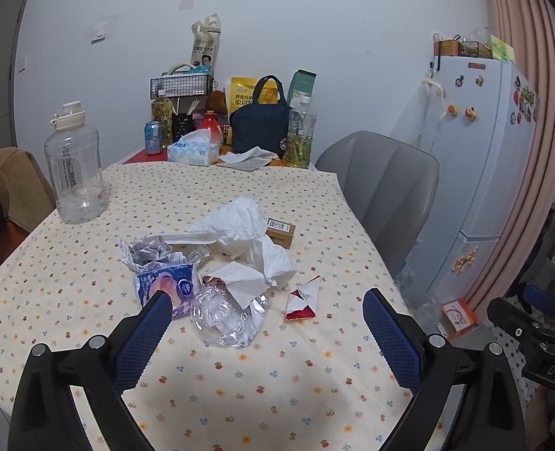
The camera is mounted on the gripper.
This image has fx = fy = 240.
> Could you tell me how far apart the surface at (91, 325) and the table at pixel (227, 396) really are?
Around 17.0 cm.
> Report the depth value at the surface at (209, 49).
Around 77.7 cm.
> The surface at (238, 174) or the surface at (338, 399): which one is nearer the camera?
The surface at (338, 399).
